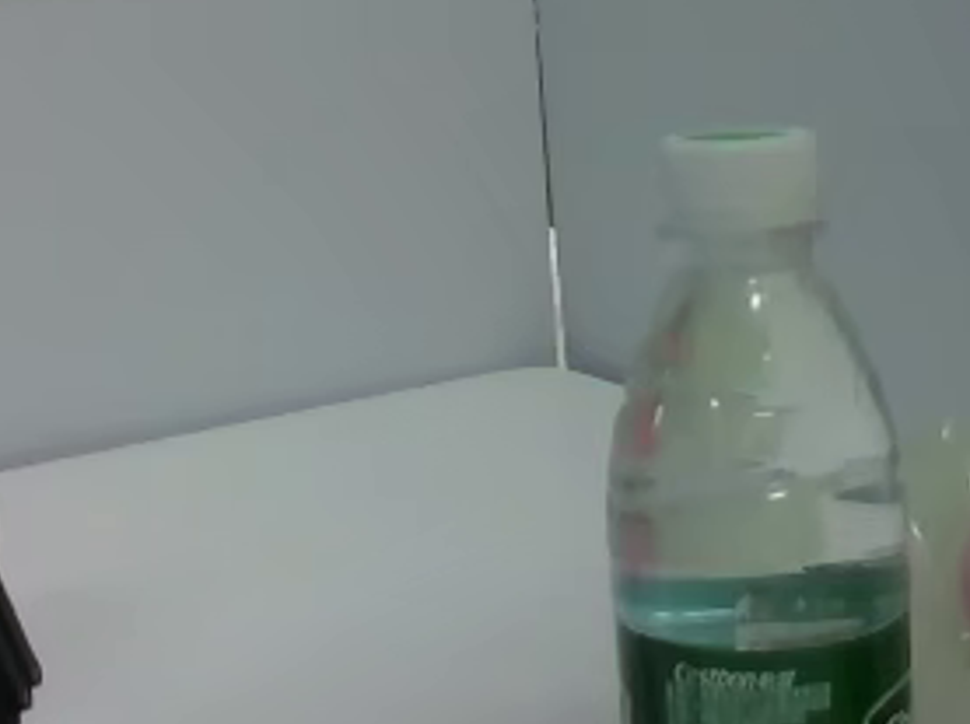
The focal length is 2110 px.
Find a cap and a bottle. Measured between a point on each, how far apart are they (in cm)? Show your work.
Cap: pixel (740, 176), depth: about 40.0 cm
Bottle: pixel (758, 498), depth: about 40.2 cm
Gap in the image plane: about 6.1 cm
Depth gap = 40.2 - 40.0 = 0.2 cm
Straight-line distance = sqrt(gap in the image plane^2 + depth gap^2) = sqrt(6.1^2 + 0.2^2) = 6.1 cm
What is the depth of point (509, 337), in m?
1.005
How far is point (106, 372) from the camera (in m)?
0.915
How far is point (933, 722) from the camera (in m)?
0.499
